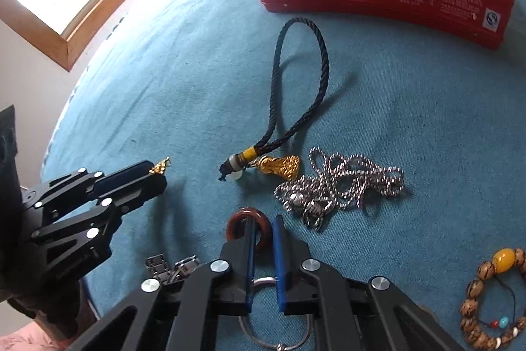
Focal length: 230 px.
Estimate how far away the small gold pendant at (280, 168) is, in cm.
13.1
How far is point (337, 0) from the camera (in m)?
0.15
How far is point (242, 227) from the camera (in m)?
0.12
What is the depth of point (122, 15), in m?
1.00
